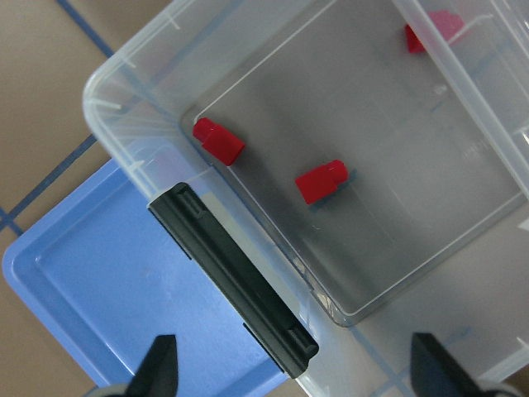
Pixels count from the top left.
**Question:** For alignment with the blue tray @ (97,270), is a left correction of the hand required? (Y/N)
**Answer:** Y

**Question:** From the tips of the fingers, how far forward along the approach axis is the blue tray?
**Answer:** 31.6 cm

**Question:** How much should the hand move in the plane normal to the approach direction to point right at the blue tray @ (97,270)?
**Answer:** left: 22.5 cm, down: 6.5 cm

